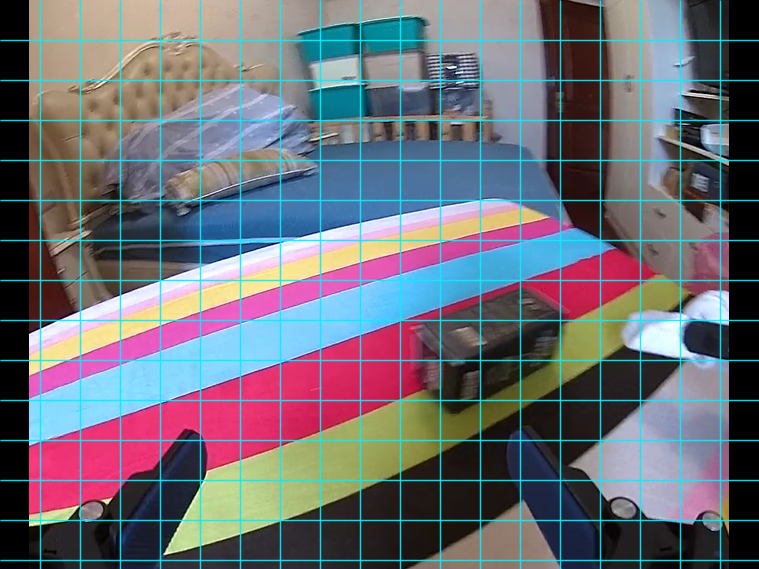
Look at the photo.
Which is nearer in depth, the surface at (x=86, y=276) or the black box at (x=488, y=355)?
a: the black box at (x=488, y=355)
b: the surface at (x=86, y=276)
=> a: the black box at (x=488, y=355)
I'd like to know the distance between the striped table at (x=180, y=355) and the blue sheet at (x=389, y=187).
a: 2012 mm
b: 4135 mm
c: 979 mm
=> c: 979 mm
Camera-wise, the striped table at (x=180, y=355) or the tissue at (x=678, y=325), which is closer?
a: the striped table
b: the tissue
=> b: the tissue
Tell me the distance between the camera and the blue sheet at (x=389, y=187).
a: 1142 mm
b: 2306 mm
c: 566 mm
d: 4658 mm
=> a: 1142 mm
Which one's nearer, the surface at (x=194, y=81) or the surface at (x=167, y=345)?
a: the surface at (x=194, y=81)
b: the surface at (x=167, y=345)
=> b: the surface at (x=167, y=345)
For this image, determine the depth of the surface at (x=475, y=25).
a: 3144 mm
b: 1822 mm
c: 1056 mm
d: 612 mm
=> a: 3144 mm
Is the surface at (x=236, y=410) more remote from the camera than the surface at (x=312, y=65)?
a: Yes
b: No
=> b: No
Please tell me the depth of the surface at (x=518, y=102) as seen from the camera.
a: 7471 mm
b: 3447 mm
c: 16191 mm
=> b: 3447 mm
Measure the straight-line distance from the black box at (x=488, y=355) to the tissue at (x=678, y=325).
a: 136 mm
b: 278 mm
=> a: 136 mm
